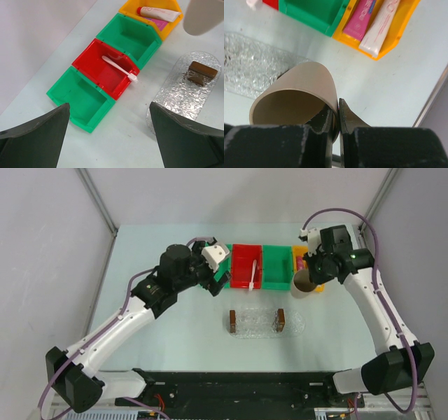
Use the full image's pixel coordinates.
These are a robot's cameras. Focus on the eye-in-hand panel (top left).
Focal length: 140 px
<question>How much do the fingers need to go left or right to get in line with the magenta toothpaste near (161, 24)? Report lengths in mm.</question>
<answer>Right by 159 mm.</answer>
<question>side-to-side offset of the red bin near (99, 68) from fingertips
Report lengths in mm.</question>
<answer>Left by 45 mm.</answer>
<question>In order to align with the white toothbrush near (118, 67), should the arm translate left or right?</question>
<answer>Right.</answer>
